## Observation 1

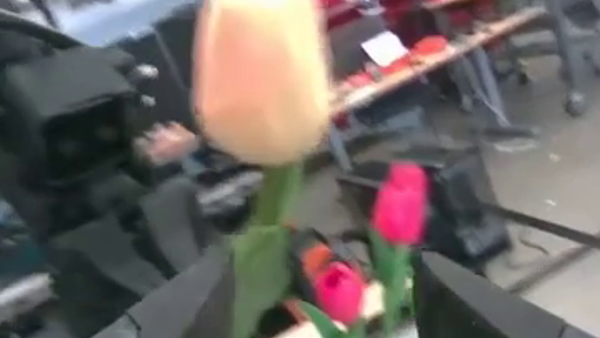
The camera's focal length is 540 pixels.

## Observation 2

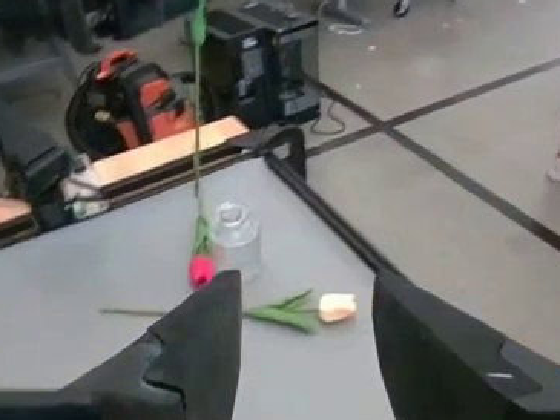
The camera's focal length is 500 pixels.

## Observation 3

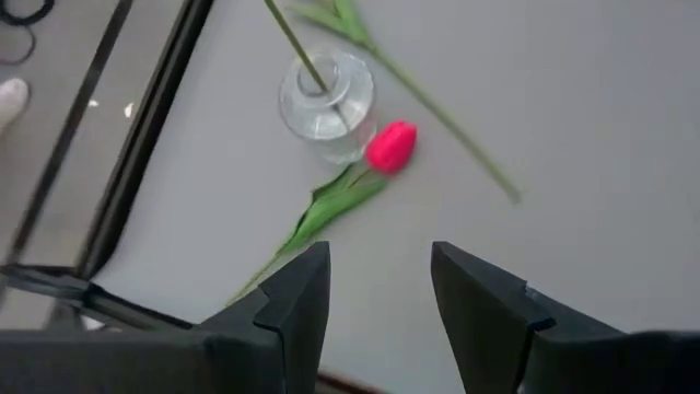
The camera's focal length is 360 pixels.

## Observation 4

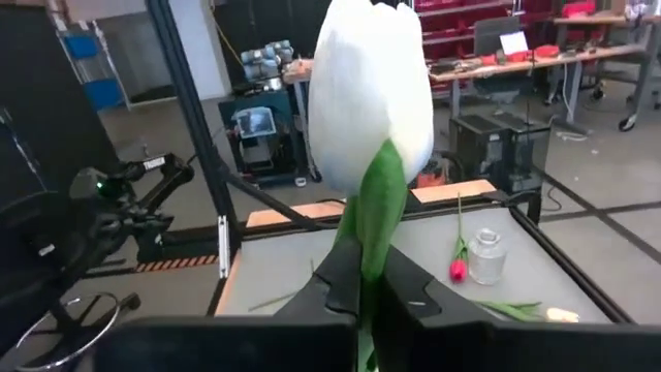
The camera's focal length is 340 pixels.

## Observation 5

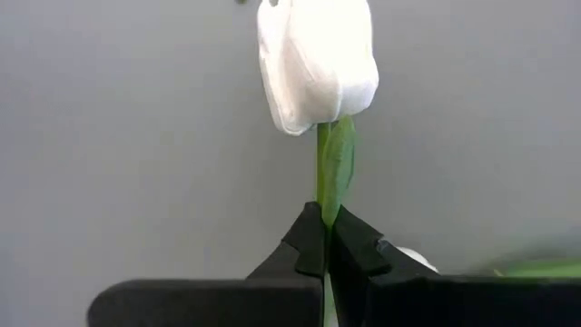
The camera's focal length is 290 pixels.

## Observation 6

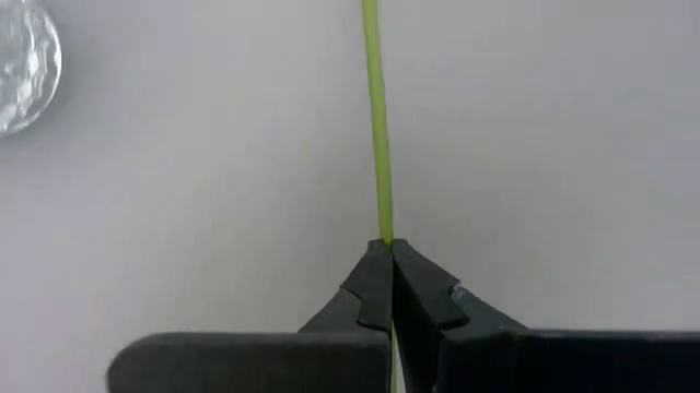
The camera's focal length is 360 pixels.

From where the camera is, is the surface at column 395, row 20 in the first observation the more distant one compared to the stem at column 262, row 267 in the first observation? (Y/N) Y
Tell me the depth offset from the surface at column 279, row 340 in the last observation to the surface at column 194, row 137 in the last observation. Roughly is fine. Just about 0.1 meters.
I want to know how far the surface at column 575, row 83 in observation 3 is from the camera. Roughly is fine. Its depth is about 0.3 meters.
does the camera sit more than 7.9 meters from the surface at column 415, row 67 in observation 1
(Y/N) N
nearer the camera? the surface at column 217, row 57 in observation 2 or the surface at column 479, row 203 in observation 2 The surface at column 479, row 203 in observation 2 is in front.
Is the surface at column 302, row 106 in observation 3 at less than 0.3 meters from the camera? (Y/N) Y
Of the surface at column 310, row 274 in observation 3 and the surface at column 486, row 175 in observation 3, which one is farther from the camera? It's the surface at column 486, row 175 in observation 3.
